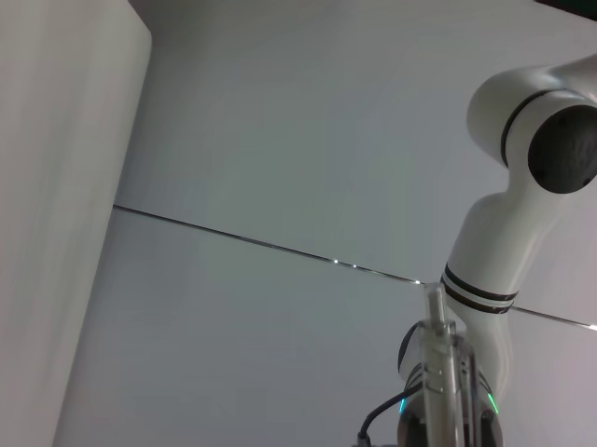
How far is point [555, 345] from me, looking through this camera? 78.5cm
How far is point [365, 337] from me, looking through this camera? 76.4cm
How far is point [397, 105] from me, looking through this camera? 74.2cm
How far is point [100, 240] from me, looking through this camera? 69.1cm
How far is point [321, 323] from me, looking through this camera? 75.8cm
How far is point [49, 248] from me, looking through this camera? 50.0cm
